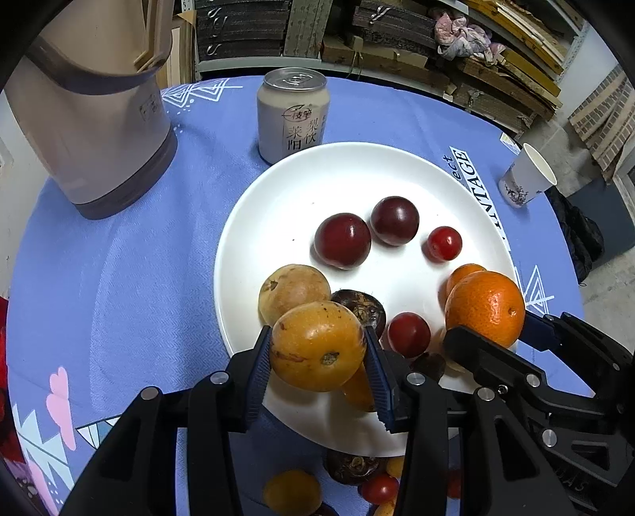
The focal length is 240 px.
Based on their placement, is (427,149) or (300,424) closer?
(300,424)

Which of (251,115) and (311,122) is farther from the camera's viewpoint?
(251,115)

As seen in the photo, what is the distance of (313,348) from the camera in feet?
0.302

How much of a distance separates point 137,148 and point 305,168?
6.49 inches

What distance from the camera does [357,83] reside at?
1.048ft

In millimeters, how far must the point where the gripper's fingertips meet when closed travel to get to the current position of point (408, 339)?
60

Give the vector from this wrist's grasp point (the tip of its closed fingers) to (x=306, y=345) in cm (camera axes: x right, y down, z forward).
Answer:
(-0.5, -0.6, -3.9)

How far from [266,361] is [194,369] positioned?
3.45 inches

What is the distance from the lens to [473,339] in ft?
0.287

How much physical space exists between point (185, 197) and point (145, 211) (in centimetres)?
4.6

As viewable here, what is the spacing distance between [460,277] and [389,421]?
0.458 ft

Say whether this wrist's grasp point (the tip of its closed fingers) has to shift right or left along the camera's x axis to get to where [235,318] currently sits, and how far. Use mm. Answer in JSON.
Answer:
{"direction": "left", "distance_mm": 50}

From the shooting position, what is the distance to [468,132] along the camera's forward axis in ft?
1.057

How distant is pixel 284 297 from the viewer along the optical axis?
12.9 centimetres

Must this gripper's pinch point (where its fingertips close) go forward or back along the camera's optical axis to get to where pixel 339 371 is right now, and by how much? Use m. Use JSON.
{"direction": "back", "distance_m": 0.034}

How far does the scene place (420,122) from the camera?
0.299 metres

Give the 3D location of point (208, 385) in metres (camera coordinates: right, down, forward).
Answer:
(-0.037, 0.039, 0.070)

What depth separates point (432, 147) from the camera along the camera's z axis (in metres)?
0.278

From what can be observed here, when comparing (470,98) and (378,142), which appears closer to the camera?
(378,142)

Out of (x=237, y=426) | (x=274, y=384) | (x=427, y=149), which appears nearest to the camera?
(x=237, y=426)

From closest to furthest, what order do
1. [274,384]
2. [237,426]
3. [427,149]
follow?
1. [237,426]
2. [274,384]
3. [427,149]

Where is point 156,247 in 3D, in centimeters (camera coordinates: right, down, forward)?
(-14.1, -2.0, 17.8)

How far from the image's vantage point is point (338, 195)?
21.0cm

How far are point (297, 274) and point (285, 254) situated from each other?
0.052 metres

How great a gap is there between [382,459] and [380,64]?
124.6cm

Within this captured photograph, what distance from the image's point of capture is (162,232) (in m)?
0.184

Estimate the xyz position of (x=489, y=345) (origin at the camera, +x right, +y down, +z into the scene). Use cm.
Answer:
(7.2, 3.2, 8.1)
